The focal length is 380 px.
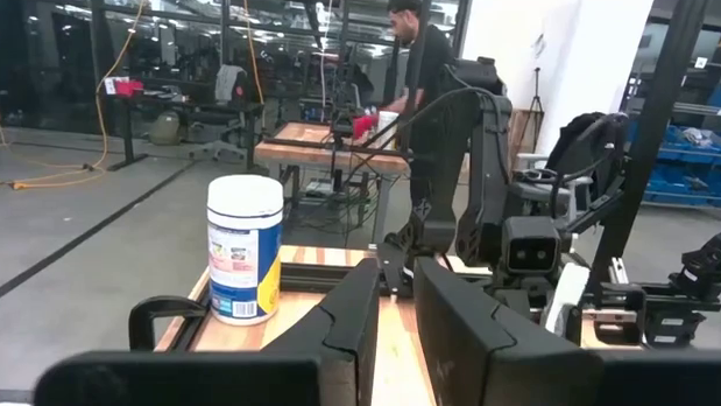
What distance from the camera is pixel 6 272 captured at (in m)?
2.13

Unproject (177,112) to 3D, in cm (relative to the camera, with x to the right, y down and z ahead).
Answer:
(-212.0, -104.7, 439.1)

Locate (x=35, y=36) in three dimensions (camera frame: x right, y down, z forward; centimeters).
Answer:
(-342.9, -175.2, 400.2)

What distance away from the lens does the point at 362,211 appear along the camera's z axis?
117.59 inches

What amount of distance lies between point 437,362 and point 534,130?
531.7 centimetres

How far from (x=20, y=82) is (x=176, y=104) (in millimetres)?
1781

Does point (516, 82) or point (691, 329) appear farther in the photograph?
point (516, 82)

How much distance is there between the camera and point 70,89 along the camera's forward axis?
415.9 centimetres

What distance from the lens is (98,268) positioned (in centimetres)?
225.0

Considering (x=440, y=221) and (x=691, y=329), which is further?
(x=691, y=329)

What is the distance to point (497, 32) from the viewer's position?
15.018ft

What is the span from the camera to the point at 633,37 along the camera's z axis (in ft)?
12.02

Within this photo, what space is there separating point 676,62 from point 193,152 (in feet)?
15.65

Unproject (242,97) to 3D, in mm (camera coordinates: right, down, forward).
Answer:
(-1315, -1179, 4239)

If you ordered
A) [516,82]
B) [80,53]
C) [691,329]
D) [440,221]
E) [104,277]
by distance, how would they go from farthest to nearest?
1. [516,82]
2. [80,53]
3. [104,277]
4. [691,329]
5. [440,221]

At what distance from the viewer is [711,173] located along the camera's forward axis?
424.0cm

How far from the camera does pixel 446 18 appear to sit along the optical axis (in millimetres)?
4679

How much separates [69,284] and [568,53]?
196.76 inches

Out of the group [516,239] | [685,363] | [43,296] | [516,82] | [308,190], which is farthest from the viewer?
[516,82]

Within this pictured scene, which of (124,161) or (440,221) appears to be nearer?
(440,221)

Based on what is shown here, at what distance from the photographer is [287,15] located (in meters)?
4.22

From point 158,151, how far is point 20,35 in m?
1.70

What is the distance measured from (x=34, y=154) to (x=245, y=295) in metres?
4.85
